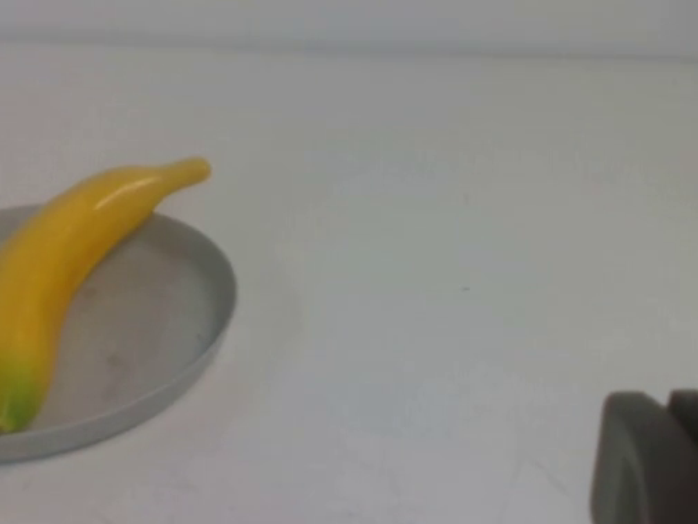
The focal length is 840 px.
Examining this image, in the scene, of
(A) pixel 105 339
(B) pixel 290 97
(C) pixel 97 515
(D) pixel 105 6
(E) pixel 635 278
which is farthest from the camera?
(D) pixel 105 6

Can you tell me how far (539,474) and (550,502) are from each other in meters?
0.014

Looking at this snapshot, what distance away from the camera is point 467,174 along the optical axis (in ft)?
1.813

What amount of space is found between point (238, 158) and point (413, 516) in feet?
1.022

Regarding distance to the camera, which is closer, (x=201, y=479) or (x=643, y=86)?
(x=201, y=479)

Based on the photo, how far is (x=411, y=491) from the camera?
12.64 inches

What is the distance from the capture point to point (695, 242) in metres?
0.493

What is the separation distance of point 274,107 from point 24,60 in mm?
217

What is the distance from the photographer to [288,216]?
496mm

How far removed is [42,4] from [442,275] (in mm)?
491

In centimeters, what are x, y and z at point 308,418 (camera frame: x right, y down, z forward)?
(-1.7, 6.6, 35.2)

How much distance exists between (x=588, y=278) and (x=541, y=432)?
0.422ft

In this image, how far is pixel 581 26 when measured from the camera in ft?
2.439

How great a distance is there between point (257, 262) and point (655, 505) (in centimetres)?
37.6

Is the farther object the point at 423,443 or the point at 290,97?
the point at 290,97

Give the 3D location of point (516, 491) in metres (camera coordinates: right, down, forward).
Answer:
(0.065, 0.089, 0.324)

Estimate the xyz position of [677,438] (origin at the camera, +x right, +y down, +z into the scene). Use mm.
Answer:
(39, 21, 99)

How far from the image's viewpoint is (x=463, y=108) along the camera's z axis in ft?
2.125

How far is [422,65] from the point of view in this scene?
2.373 feet

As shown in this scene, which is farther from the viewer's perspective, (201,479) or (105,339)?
(105,339)

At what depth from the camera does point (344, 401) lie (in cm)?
36.2

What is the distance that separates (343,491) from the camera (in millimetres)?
319

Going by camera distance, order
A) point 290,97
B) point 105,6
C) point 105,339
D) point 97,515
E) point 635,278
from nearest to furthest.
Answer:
point 97,515, point 105,339, point 635,278, point 290,97, point 105,6
